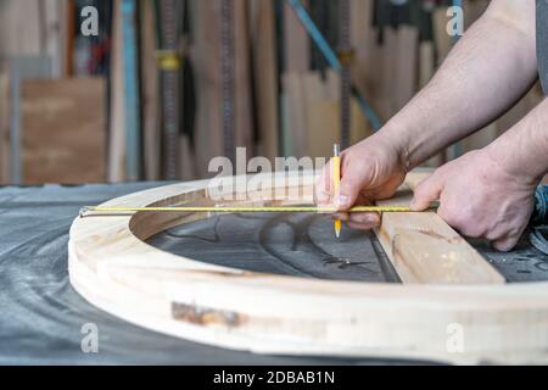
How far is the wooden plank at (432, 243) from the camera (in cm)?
93.5
